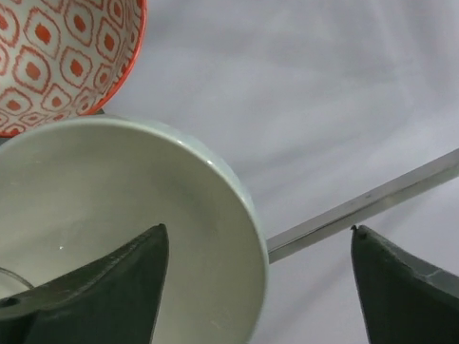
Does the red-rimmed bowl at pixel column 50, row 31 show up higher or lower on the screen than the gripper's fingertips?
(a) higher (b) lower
(a)
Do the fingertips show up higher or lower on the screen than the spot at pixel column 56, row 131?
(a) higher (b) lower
(b)
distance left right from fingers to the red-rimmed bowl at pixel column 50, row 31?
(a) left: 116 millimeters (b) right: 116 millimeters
(a)
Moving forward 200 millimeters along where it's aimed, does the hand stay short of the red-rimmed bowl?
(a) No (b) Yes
(a)
